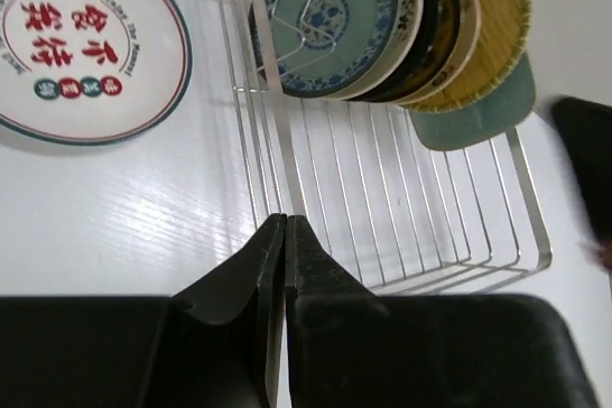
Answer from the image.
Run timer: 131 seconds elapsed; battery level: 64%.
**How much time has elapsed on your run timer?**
The run timer shows 131 seconds elapsed.

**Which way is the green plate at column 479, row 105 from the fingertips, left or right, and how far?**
Close to 7.5 inches to the right.

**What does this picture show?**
It shows a wire rack holding several plates and dishes on a white surface, with another plate lying beside it and dark gripper parts in the foreground.

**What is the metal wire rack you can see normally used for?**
It is normally used to hold dishes upright while they drain and dry.

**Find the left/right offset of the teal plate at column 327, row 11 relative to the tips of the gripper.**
Roughly 1.2 inches to the right.

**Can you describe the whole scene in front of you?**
A silver wire rack stands on a glossy white surface, with a row of differently coloured plates and dishes at its far end and the rest of it empty. To the left lies a white plate with red Chinese characters and a dark rim. Black gripper parts fill the bottom of the view, and a blurry dark object is at the right edge.

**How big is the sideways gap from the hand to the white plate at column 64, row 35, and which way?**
6.7 inches to the left or so.

